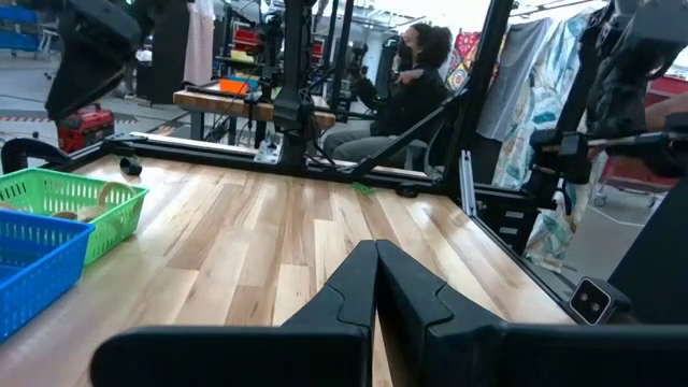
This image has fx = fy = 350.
Compared with the jaws, the blue basket at (44,242) is off to the left.
